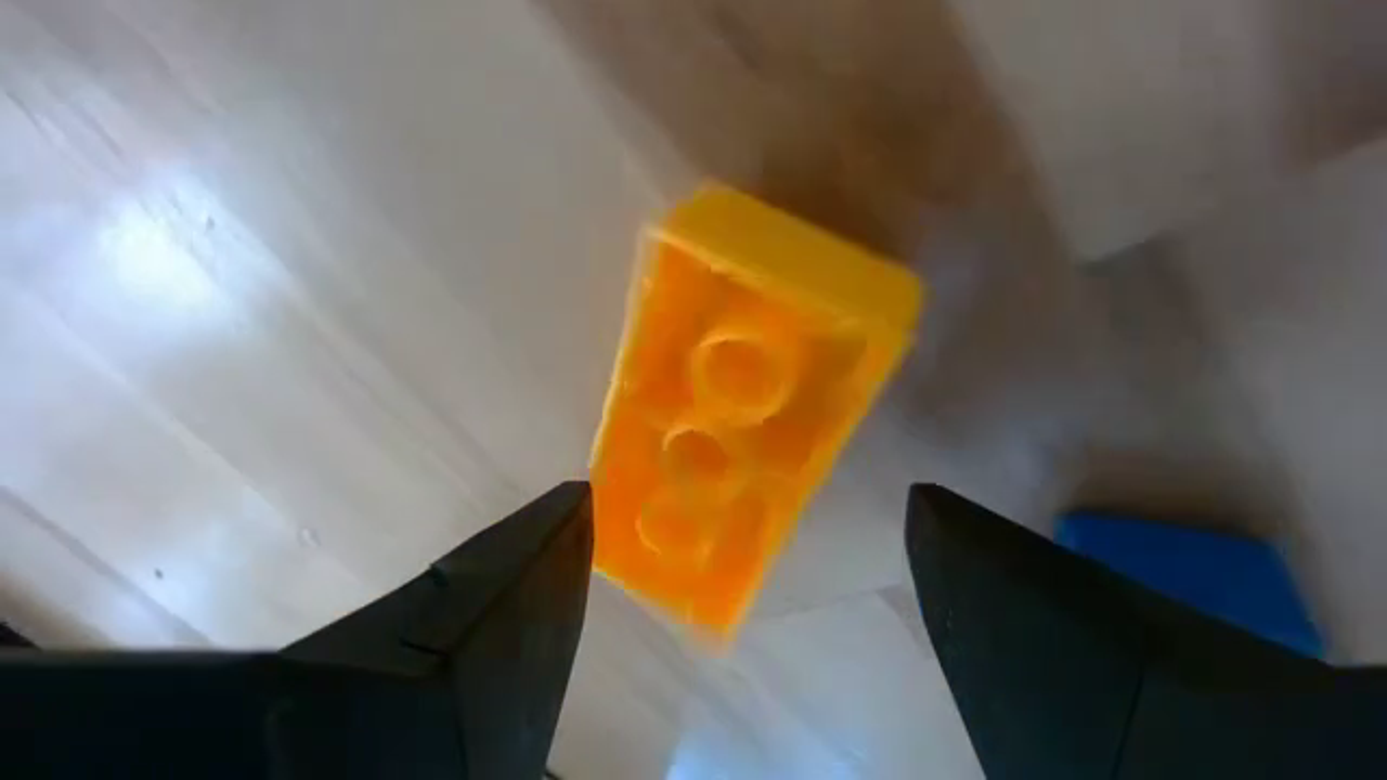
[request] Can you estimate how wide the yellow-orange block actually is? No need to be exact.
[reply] 31 millimetres.
